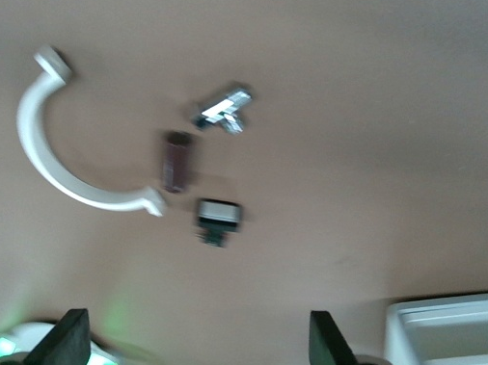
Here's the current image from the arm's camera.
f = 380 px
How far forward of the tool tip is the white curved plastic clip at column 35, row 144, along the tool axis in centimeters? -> 23.3
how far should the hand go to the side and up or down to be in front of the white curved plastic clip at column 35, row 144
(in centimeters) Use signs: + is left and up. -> (+18.7, +8.9)
